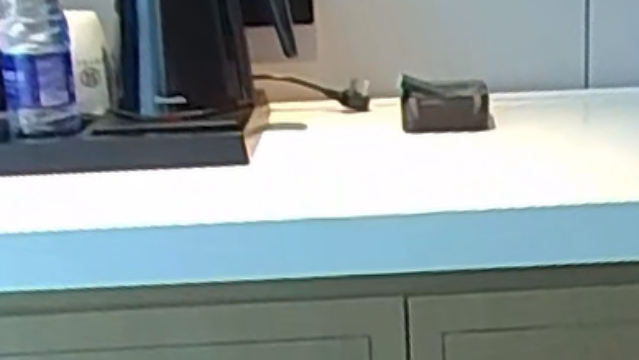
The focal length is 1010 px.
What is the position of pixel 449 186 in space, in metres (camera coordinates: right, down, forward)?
(0.137, 0.007, 1.055)

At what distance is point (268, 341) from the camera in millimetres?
792

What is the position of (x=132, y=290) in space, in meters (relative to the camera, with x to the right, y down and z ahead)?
(-0.144, 0.085, 0.789)

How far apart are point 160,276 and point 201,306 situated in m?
0.039

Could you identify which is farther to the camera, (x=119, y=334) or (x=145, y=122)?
(x=145, y=122)

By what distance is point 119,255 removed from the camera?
78.3cm

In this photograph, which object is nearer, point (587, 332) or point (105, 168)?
point (587, 332)

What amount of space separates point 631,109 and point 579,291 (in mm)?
405

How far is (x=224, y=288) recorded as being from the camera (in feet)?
2.581

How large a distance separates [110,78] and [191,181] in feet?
0.622

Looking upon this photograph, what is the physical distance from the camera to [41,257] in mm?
784

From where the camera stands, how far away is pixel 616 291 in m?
0.770

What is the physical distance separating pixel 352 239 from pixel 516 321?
147mm

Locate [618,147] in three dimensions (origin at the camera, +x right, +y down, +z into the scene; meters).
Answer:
(0.322, -0.036, 1.066)

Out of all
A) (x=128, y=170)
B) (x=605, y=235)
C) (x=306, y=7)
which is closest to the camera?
(x=605, y=235)

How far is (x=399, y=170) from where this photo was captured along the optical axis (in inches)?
41.47

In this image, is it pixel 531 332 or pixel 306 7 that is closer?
pixel 531 332

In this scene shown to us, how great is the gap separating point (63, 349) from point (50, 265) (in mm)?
69

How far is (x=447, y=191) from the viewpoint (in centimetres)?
105.9

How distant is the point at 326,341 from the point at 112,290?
16.9cm

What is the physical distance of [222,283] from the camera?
0.785 m

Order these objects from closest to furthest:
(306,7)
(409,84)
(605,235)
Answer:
(605,235)
(409,84)
(306,7)

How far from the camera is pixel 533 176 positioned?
1073 millimetres
